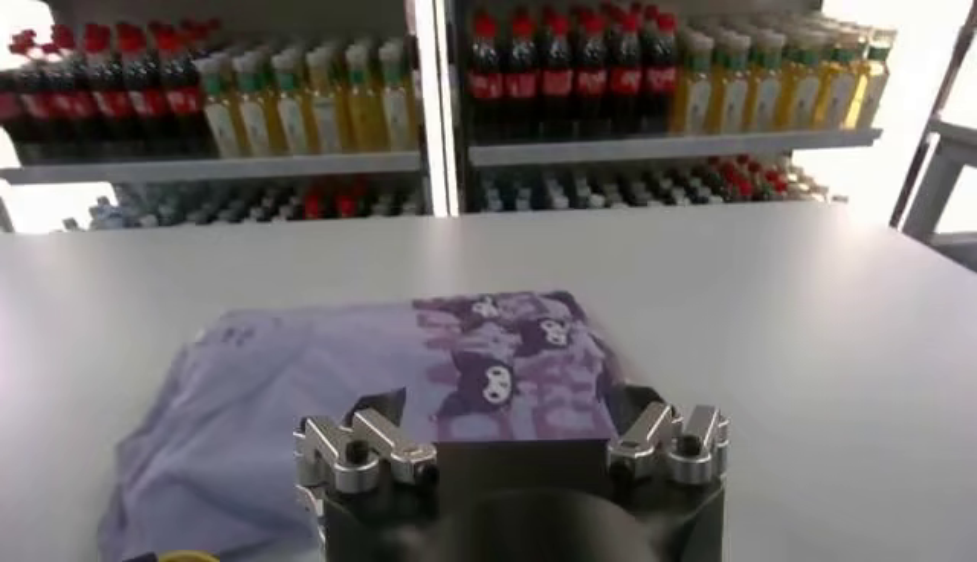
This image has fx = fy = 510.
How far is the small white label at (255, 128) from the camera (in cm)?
98.3
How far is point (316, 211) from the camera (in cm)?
113.5
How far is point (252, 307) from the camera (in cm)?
42.5
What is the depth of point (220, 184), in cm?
132.6
